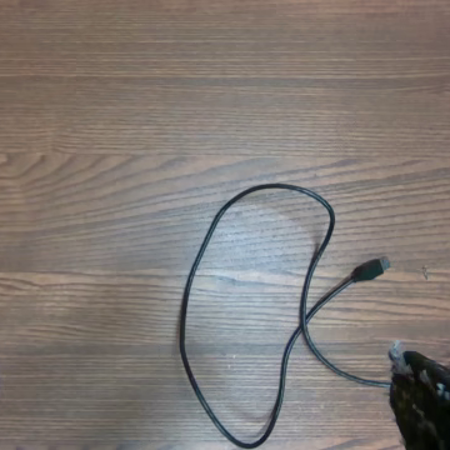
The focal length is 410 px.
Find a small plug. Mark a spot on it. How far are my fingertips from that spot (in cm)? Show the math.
Where the fingertips would meet: at (193, 369), depth ≈ 9.5 cm
Small plug: at (373, 268), depth ≈ 41.5 cm
Ahead = object depth - fingertip depth = 41.5 - 9.5 = 32.0 cm
Right of the fingertips ≈ 18.1 cm
Down from the fingertips ≈ 0.9 cm
Straight-line distance = √(ahead² + right² + down²) = √(32.0² + 18.1² + 0.9²) = 36.8 cm
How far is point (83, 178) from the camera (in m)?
0.422
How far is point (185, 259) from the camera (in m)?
0.412
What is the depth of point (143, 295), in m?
0.404
